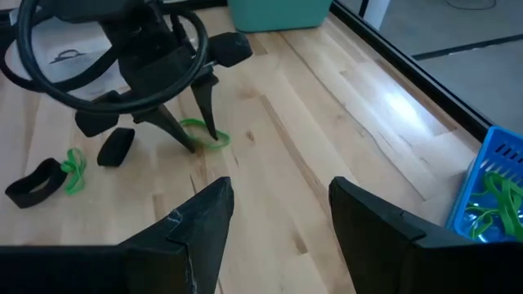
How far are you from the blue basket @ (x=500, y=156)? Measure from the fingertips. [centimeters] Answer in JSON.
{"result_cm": 30.8}
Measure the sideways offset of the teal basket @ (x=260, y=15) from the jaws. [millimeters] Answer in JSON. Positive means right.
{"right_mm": -12}
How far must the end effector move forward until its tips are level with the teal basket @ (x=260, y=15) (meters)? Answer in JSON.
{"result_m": 0.419}
